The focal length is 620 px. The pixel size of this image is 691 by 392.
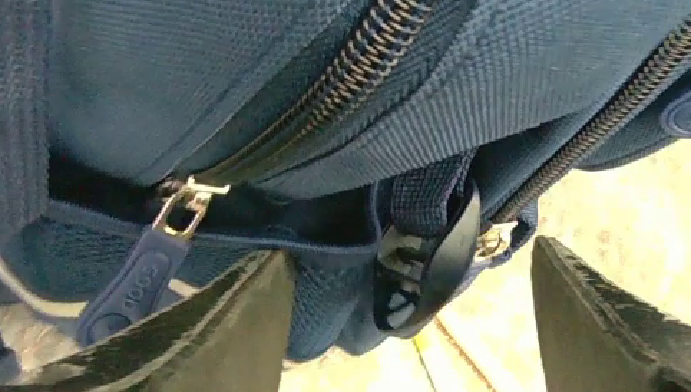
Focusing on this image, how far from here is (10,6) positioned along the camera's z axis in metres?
0.090

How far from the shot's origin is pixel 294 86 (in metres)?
0.094

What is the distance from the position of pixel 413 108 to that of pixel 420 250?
7.0cm

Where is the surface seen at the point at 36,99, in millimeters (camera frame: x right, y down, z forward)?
(-49, -15, 104)

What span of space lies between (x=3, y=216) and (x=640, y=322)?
4.35 inches

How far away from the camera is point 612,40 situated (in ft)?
0.275

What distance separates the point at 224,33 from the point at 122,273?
0.076 m

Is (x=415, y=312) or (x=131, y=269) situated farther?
(x=415, y=312)

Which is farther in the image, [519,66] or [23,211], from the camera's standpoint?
[23,211]

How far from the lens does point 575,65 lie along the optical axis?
87 millimetres

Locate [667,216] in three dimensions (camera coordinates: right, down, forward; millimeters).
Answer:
(276, 18, 502)

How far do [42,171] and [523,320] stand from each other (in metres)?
0.350

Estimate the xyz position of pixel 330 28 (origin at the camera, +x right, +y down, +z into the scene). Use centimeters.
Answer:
(-0.2, -2.2, 8.1)

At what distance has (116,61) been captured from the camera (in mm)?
99

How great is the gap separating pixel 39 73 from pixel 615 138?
0.118 meters

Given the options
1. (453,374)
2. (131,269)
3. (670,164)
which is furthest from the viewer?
(670,164)

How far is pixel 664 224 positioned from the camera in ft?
1.633

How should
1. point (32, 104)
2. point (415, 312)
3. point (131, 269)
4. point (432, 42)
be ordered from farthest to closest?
point (415, 312)
point (131, 269)
point (32, 104)
point (432, 42)

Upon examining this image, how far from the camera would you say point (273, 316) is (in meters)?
0.132

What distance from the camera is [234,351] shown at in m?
0.105

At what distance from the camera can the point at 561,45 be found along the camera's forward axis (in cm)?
8.2

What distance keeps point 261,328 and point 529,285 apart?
13.21 inches

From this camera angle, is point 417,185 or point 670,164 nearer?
point 417,185
